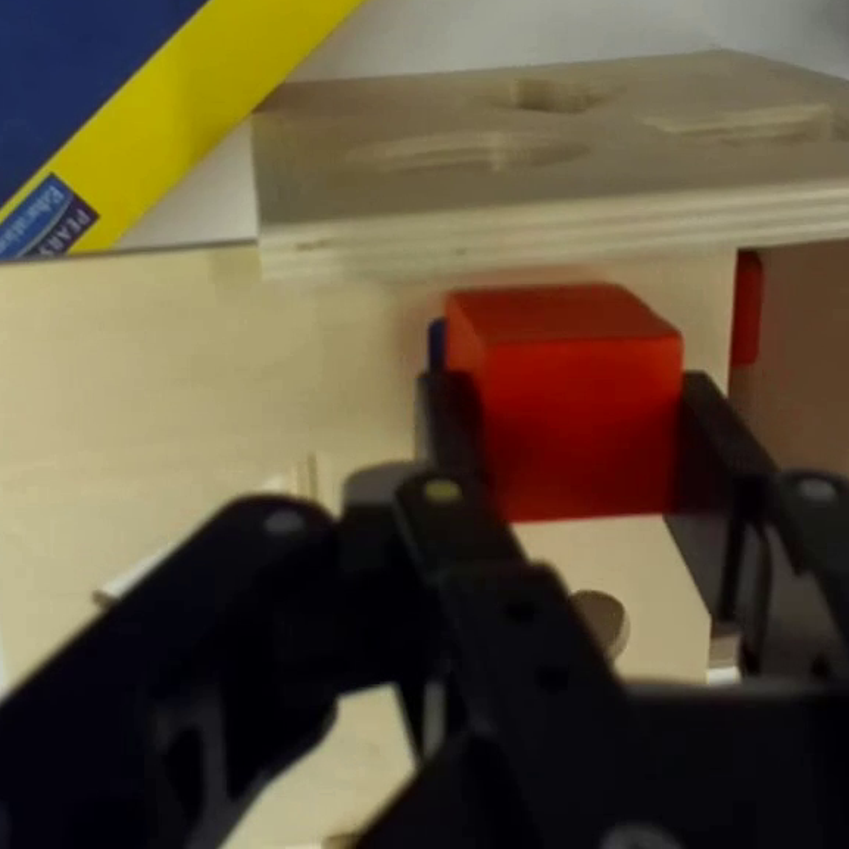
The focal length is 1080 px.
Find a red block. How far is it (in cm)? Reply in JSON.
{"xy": [568, 350], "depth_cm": 15.5}
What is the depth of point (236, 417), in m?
0.183
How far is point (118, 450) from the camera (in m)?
0.184
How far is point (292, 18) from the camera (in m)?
0.240
